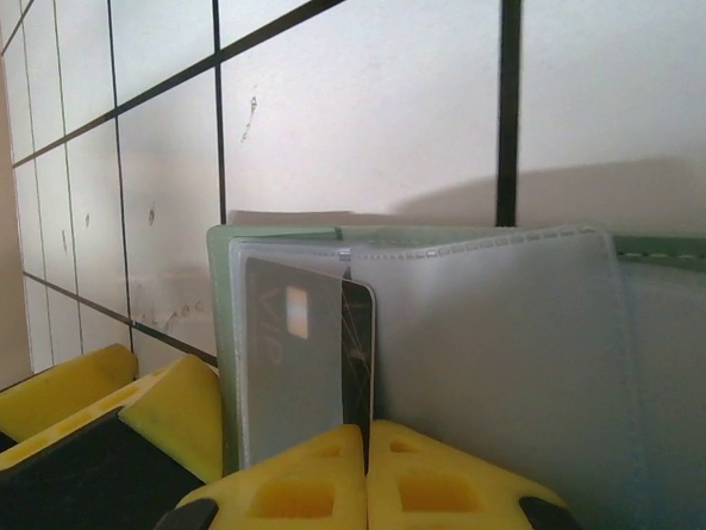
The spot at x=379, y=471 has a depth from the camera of 2.7 in.
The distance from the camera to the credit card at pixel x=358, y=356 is 4.2 in.
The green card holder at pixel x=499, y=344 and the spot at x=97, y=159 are 9.5 in apart.
